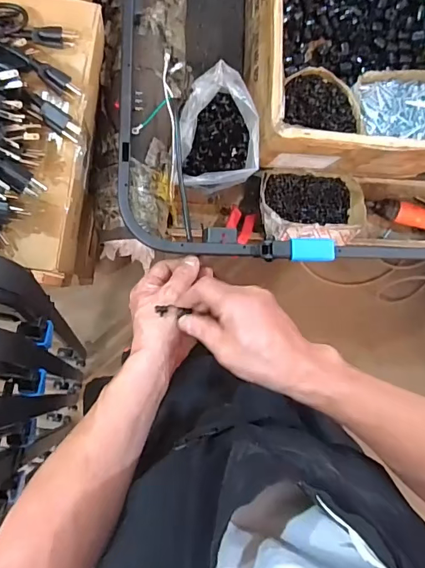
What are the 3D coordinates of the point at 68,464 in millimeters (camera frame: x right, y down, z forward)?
(-137, 166, 426)

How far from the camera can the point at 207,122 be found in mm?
721

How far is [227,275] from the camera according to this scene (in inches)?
56.02

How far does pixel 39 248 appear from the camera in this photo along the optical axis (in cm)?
48.2

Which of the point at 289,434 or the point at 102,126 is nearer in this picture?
the point at 289,434

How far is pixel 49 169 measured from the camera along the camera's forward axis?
19.10 inches

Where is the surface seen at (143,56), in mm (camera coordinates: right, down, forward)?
(-95, -319, 566)

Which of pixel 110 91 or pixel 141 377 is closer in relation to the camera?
pixel 141 377

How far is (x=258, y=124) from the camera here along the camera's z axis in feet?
2.073

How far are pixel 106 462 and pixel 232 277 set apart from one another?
40.10 inches

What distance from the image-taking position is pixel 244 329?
1.438 feet

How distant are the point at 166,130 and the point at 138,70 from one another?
0.090 m

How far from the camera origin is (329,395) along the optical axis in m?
0.428

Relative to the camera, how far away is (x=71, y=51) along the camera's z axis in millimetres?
487

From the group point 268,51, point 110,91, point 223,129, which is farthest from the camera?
point 223,129

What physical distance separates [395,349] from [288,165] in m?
1.061

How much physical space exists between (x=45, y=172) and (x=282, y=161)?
0.413 meters

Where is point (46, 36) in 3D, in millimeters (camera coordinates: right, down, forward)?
(-199, -296, 467)

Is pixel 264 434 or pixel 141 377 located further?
pixel 141 377

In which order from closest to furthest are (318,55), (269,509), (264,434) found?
(269,509) < (264,434) < (318,55)

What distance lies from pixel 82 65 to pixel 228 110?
288mm

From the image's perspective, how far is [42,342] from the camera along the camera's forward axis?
0.573 m

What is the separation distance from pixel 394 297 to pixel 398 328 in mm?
107
